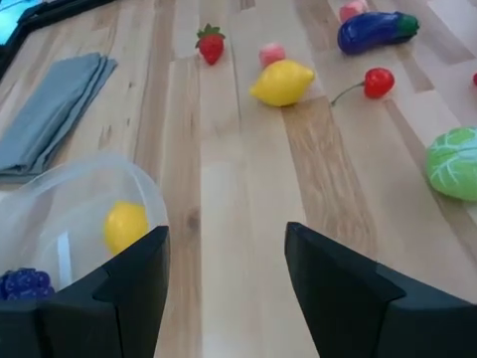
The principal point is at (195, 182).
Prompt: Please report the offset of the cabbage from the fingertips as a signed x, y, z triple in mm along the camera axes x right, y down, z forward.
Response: (166, -38, 95)

